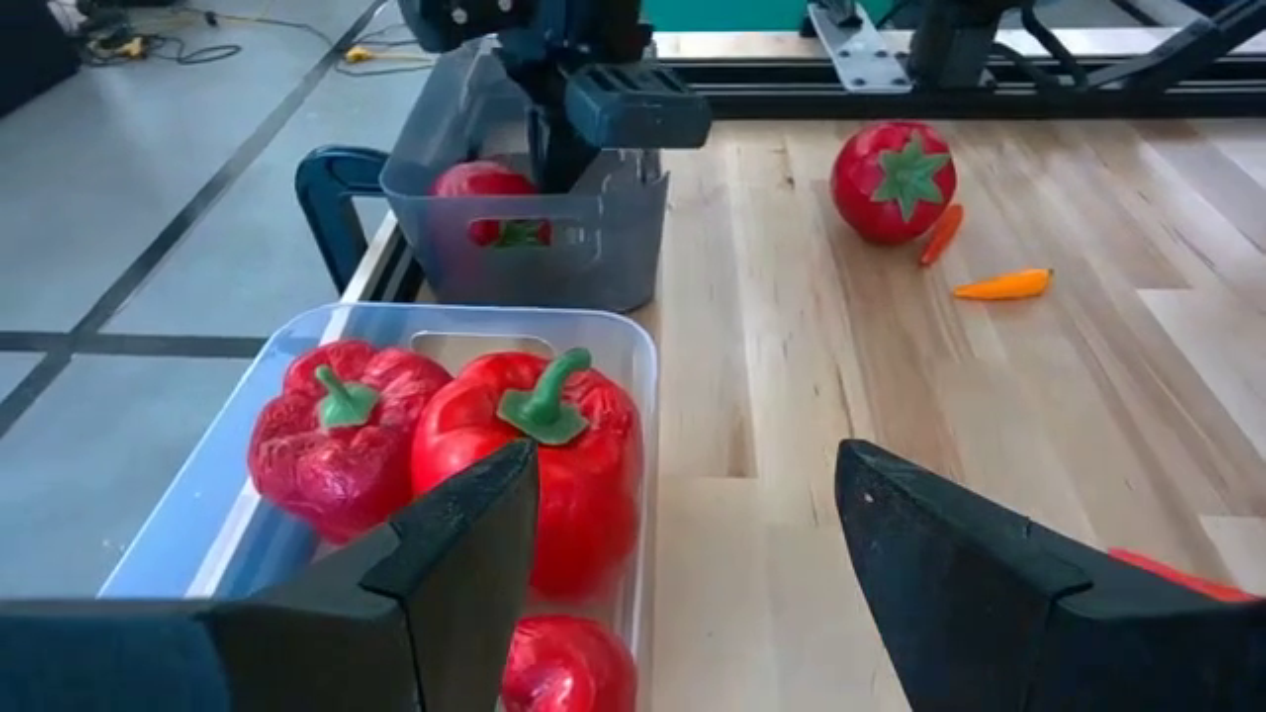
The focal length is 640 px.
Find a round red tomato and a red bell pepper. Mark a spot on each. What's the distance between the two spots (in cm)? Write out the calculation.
Round red tomato: at (895, 177), depth ≈ 34.6 cm
Red bell pepper: at (568, 663), depth ≈ 14.7 cm
Offset across the image ≈ 23.0 cm
Depth offset = 34.6 − 14.7 = 19.9 cm
Distance = √(offset across the image² + depth offset²) = √(23.0² + 19.9²) = 30.4 cm
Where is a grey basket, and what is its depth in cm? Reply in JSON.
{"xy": [590, 269], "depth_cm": 32.4}
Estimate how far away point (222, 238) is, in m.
1.947
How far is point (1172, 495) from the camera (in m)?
0.266
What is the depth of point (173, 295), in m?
1.769
